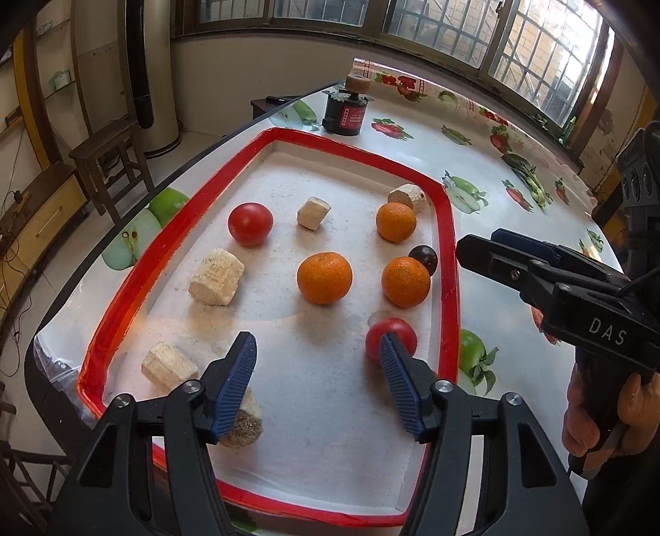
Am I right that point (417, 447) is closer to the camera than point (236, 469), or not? No.
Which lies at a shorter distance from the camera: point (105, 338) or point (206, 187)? Point (105, 338).
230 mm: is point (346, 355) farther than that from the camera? No.
